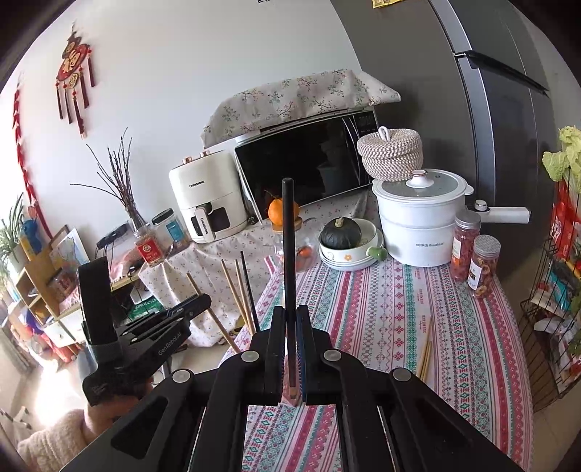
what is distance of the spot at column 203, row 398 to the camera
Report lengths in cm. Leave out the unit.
6.1
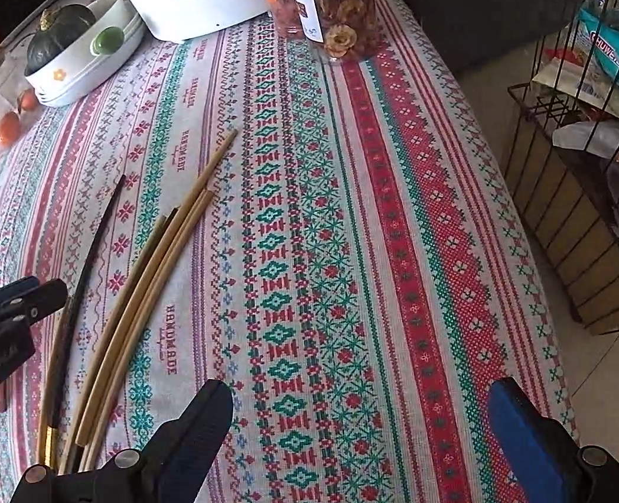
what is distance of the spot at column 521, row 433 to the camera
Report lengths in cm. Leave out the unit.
7.5
